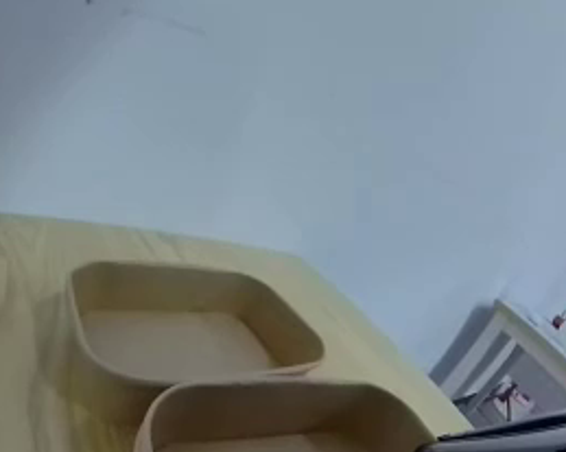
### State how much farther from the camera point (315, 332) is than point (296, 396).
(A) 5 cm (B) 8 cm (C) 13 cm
(B)

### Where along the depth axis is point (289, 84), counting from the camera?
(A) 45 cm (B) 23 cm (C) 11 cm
(A)

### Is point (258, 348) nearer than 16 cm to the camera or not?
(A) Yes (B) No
(B)

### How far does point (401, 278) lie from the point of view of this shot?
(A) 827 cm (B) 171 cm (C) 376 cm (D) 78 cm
(D)

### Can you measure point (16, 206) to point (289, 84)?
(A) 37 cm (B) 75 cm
(A)

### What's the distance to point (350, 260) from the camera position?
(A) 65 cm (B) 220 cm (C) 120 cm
(A)

